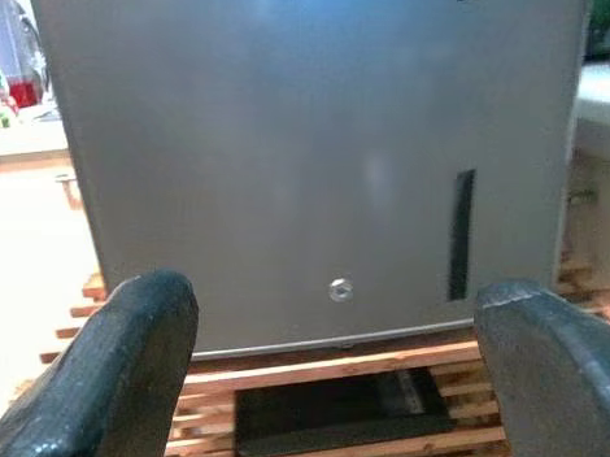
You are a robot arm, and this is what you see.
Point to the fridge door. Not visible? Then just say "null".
(304, 123)
